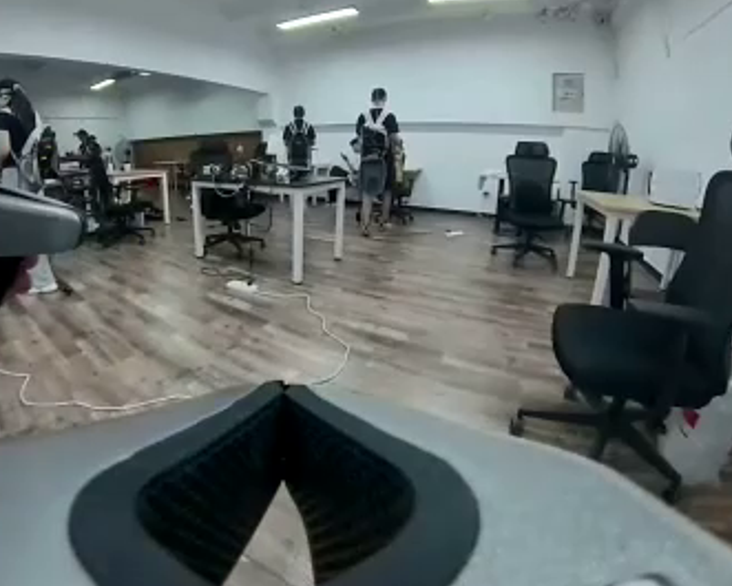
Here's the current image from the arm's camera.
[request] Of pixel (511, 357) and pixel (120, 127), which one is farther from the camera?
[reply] pixel (120, 127)
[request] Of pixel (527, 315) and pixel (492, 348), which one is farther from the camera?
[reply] pixel (527, 315)
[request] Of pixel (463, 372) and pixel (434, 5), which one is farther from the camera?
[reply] pixel (434, 5)
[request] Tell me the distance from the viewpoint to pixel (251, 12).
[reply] 3.75 m
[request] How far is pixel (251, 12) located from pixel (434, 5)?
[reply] 2.81 m
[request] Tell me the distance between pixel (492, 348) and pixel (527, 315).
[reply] 0.57 m
